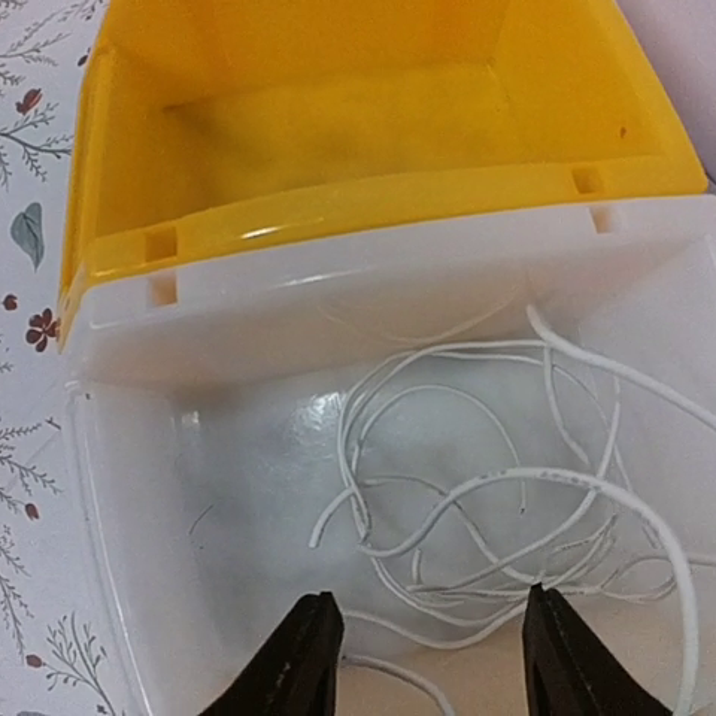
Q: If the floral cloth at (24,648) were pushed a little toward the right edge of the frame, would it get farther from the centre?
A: no
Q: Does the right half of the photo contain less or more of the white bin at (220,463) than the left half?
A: less
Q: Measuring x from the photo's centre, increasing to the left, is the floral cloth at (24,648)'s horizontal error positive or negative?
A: positive
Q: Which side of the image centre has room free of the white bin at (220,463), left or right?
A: right
